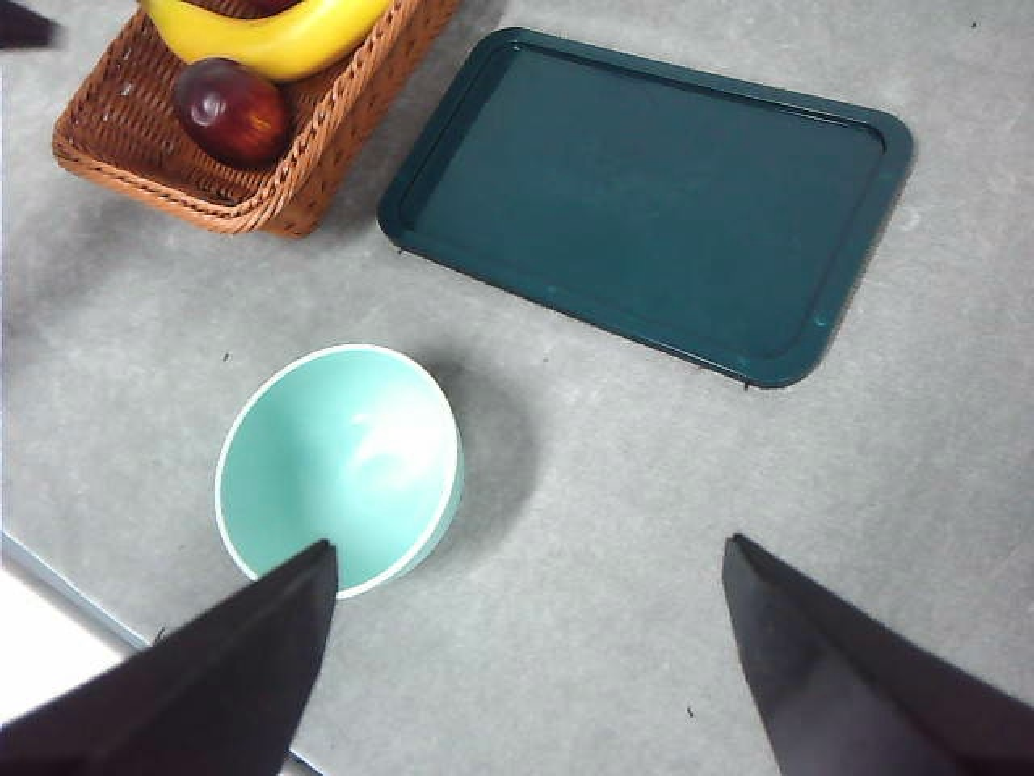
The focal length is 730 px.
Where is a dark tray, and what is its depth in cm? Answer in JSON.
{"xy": [648, 202], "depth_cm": 40.2}
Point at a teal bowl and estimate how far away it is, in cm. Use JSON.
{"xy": [340, 468], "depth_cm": 38.8}
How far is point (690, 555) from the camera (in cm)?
33.6
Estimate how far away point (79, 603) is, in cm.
40.5
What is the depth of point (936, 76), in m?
0.391
